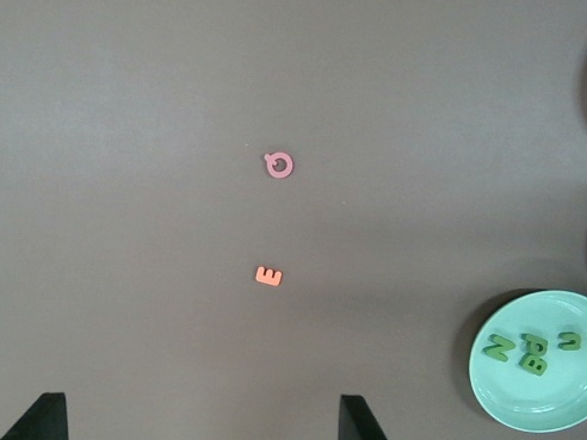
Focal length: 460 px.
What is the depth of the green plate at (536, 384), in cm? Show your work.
Real span ≈ 19.3 cm
Opposite edges: (539, 292), (539, 432)
Span in pixels = 432 - 292 = 140 px
Depth = focal length * real span / span in pixels = 460 * 19.3 / 140 = 63.4 cm
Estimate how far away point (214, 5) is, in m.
0.57
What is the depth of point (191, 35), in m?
0.58
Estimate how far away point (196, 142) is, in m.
0.60
